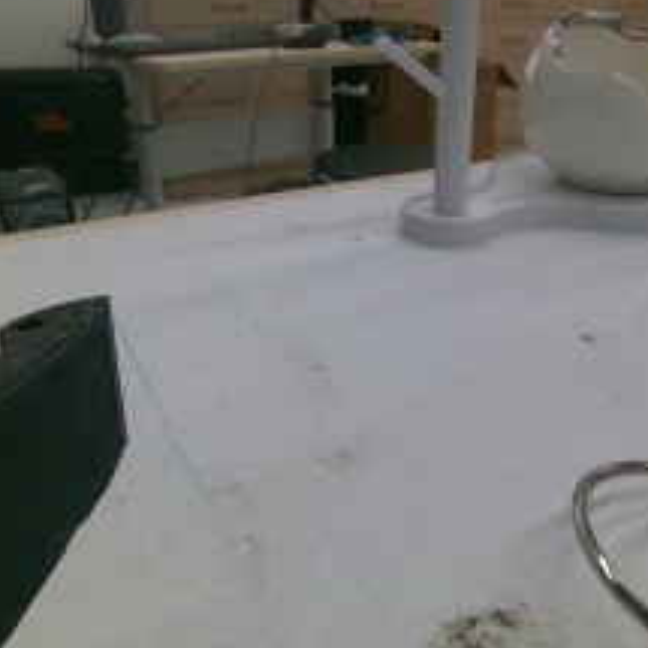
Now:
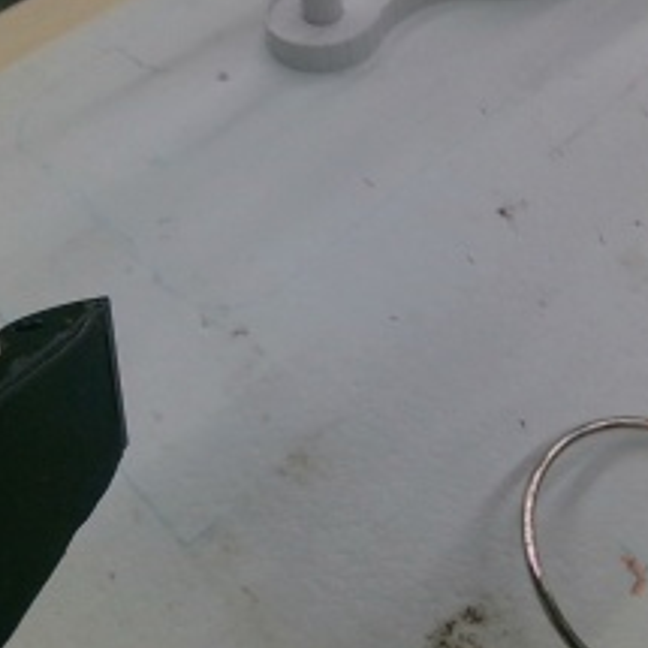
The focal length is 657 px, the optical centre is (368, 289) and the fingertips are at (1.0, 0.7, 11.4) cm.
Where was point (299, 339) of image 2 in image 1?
[371, 380]
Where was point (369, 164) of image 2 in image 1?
[467, 296]
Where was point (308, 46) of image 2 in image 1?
[433, 222]
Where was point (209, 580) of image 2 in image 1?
[216, 523]
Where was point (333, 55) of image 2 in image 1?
[451, 234]
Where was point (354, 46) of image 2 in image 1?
[470, 229]
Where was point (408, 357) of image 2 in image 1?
[474, 408]
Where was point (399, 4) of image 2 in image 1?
[514, 215]
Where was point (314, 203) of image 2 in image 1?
[412, 308]
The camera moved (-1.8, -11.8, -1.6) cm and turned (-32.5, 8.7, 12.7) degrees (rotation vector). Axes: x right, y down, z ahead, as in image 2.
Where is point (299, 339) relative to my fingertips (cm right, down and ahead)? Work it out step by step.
In image 1: (371, 380)
Lens distortion: small
Corrected for the turn = (371, 380) rotated by (32.5, -8.7, -12.7) degrees = (241, -1)
Disparity in y = -1 - 339 = -340 px
Pixels from centre = -1 - 289 = -290 px
Depth = (focal length * move down - pixels from centre * move ahead) / disparity = (657 * (-11.8) - (-290) * (-1.6)) / (-340) = (-7752.6 - 464) / (-340) = -8216.6 / (-340) = 24.2 cm
Right of the camera = (x - centre x) * depth / focal length = (299 - 368) * 24.2 / 657 = -2.5 cm
Down from the camera = (y - centre y) * depth / focal length = (339 - 289) * 24.2 / 657 = 1.8 cm
From the fingertips = (right, down, depth) - fingertips = (-2.5, 1.8, 24.2) - (1.0, 0.7, 11.4) = (-3.5, 1.1, 12.8) cm
Between the fingers? no
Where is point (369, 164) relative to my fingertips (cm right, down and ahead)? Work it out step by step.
In image 1: (467, 296)
Lens distortion: small
Corrected for the turn = (467, 296) rotated by (32.5, -8.7, -12.7) degrees = (325, -130)
Disparity in y = -130 - 164 = -294 px
Pixels from centre = -130 - 289 = -419 px
Depth = (focal length * move down - pixels from centre * move ahead) / disparity = (657 * (-11.8) - (-419) * (-1.6)) / (-294) = (-7752.6 - 670.4) / (-294) = -8423 / (-294) = 28.6 cm
Right of the camera = (x - centre x) * depth / focal length = (369 - 368) * 28.6 / 657 = 0.0 cm
Down from the camera = (y - centre y) * depth / focal length = (164 - 289) * 28.6 / 657 = -5.4 cm
From the fingertips = (right, down, depth) - fingertips = (0.0, -5.4, 28.6) - (1.0, 0.7, 11.4) = (-1.0, -6.1, 17.2) cm
Between the fingers? no
